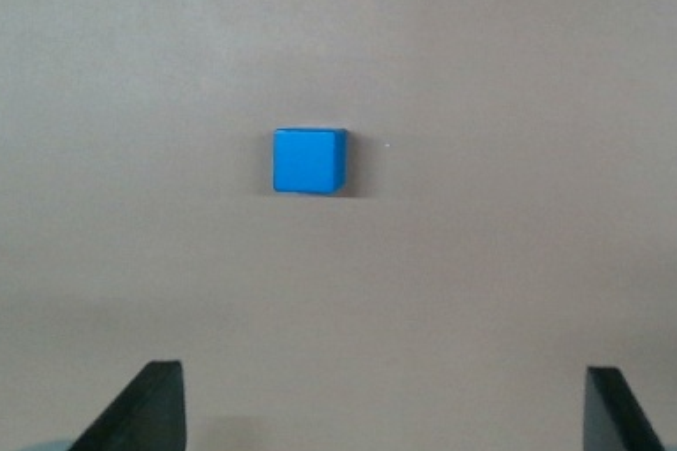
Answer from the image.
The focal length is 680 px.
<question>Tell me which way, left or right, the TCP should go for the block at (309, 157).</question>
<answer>The block at (309, 157)? left.</answer>
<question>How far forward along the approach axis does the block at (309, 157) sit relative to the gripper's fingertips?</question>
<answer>Close to 37.5 cm.</answer>
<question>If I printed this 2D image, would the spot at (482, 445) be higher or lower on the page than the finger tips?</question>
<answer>In the 2D image, the spot at (482, 445) appears lower than the finger tips.</answer>
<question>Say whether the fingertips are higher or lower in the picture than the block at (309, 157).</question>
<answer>In the picture, the fingertips appear lower than the block at (309, 157).</answer>
